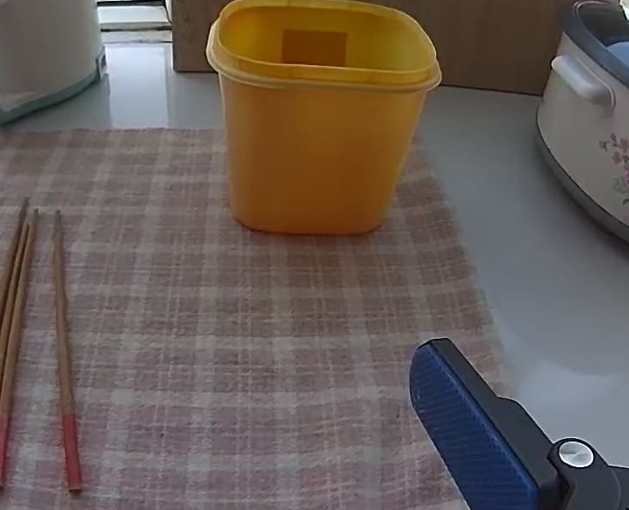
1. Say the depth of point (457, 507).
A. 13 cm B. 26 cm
B. 26 cm
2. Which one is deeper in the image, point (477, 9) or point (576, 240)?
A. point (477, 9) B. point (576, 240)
A. point (477, 9)
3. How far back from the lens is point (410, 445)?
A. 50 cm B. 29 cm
B. 29 cm
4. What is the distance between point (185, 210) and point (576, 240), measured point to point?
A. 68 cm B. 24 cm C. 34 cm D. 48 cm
C. 34 cm
